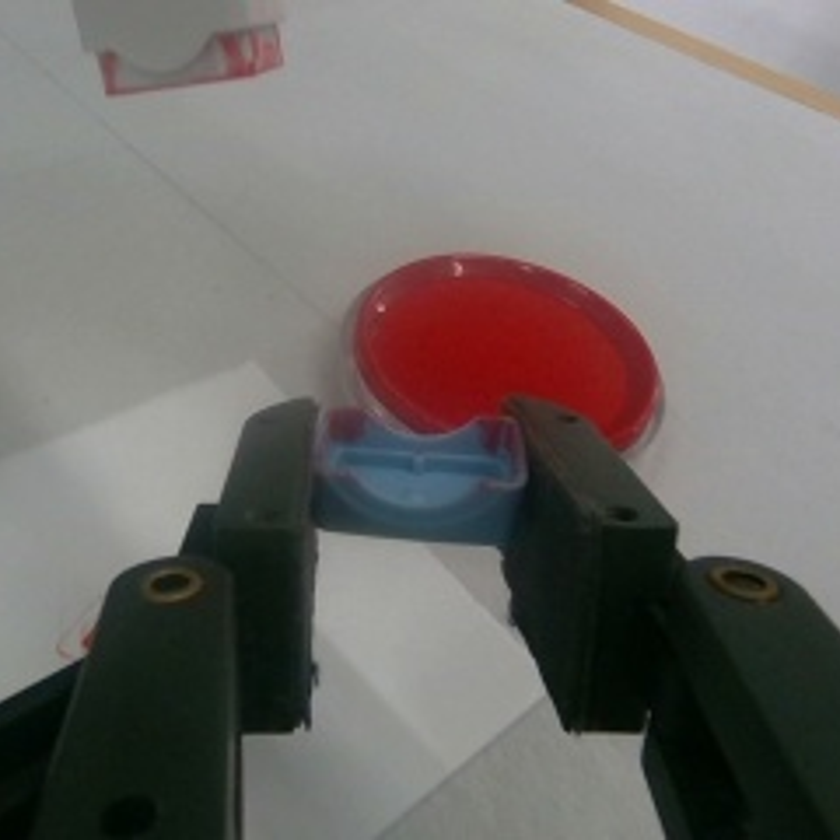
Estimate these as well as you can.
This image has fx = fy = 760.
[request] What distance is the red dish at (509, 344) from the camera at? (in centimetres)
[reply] Roughly 19.1 centimetres.
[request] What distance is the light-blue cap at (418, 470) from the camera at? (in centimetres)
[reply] Roughly 8.0 centimetres.
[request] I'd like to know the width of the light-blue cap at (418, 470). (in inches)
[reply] My estimate is 0.4 inches.
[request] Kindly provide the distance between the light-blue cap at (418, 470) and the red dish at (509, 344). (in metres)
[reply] ~0.118 metres
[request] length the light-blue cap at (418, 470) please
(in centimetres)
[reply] 2.2 centimetres, roughly.
